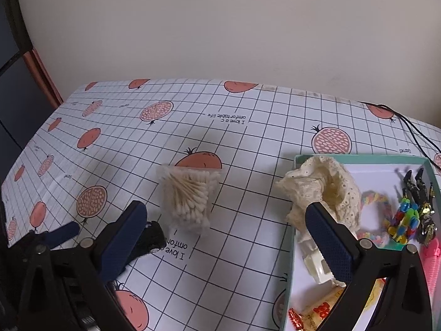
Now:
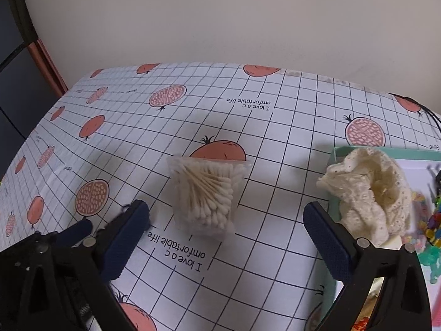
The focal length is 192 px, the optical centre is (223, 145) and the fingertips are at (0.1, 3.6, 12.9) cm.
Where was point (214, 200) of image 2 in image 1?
[193, 200]
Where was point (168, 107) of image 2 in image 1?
[157, 122]
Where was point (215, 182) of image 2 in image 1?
[194, 186]
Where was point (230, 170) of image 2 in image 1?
[206, 176]
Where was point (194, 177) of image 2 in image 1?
[177, 182]
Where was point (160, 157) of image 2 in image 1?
[150, 166]
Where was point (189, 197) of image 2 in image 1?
[174, 199]
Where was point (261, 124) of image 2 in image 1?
[236, 136]
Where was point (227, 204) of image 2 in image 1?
[203, 204]
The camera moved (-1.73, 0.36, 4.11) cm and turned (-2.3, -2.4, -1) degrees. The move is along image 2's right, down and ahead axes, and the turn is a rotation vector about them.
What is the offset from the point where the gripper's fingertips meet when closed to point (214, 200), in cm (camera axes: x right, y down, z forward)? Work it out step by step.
Match in image 1: (193, 200)
Lens distortion: too large to triangulate
Depth ≈ 16.0 cm
Right of the camera = (x - centre x) · depth / focal length = (214 - 223) · 16.0 / 192 = -0.8 cm
Down from the camera = (y - centre y) · depth / focal length = (200 - 145) · 16.0 / 192 = 4.6 cm
From the fingertips = (right, down, depth) - fingertips = (-0.8, 4.6, 16.0) - (0.1, 3.6, 12.9) = (-0.9, 1.0, 3.1) cm
Between the fingers? no
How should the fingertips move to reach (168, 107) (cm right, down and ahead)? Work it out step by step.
Match in image 1: (157, 122)
Lens distortion: small
Corrected for the turn = (157, 122) rotated by (2.3, 2.4, 1) degrees = (166, 113)
Parallax in y = 113 - 107 = 6 px, too small to triangulate
Depth ≈ 30.6 cm
Right of the camera ≈ -9.2 cm
Down from the camera ≈ -6.2 cm
From the fingertips = (right, down, depth) - fingertips = (-9.2, -6.2, 30.6) - (0.1, 3.6, 12.9) = (-9.3, -9.8, 17.7) cm
Between the fingers? no
